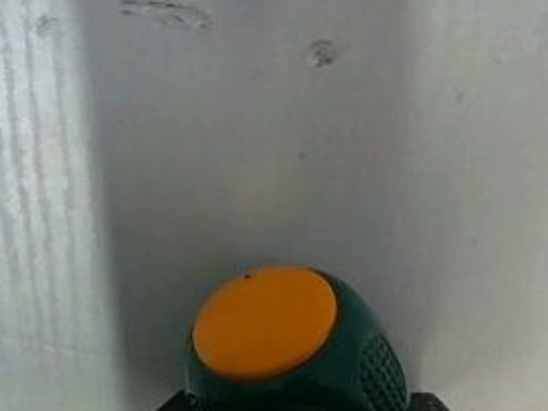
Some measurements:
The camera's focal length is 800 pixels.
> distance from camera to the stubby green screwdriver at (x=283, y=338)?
121 mm
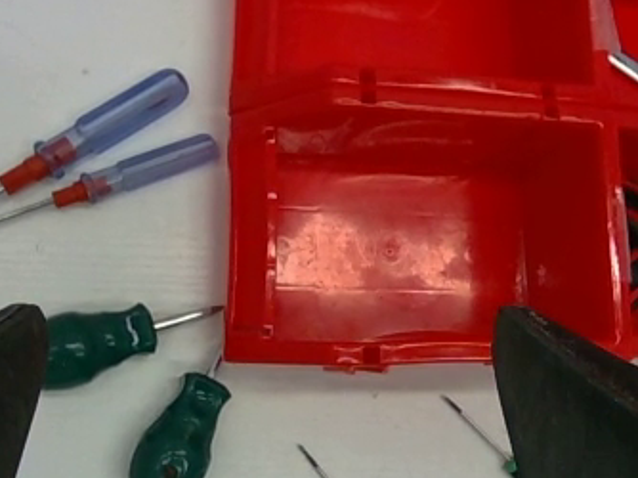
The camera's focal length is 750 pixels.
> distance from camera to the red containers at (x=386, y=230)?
396 mm
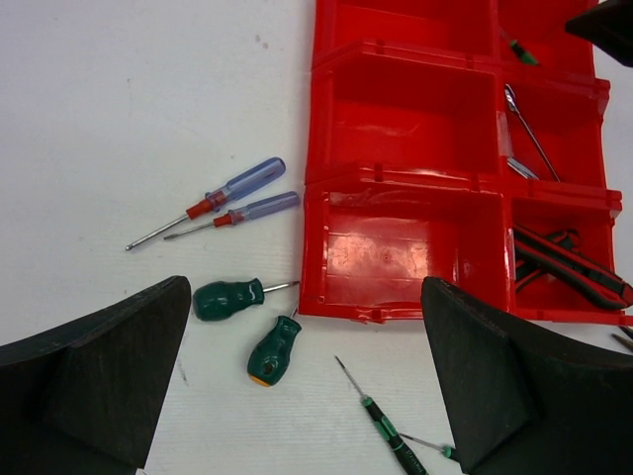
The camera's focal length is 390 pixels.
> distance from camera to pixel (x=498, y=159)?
347 mm
